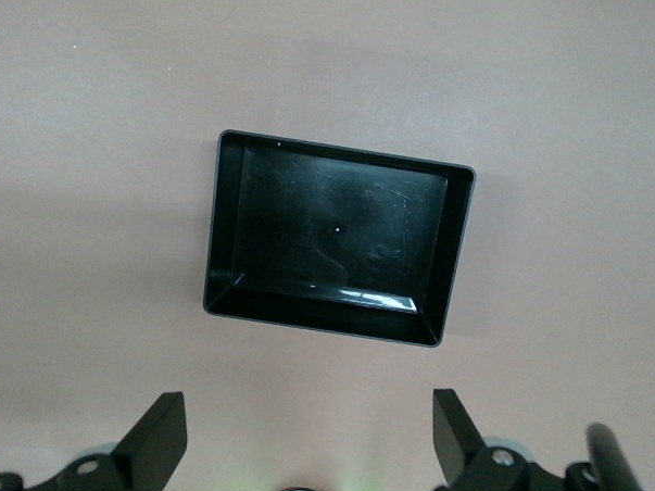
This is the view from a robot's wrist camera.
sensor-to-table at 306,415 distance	69.6 cm
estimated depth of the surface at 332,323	57.8 cm
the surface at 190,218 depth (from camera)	64.3 cm
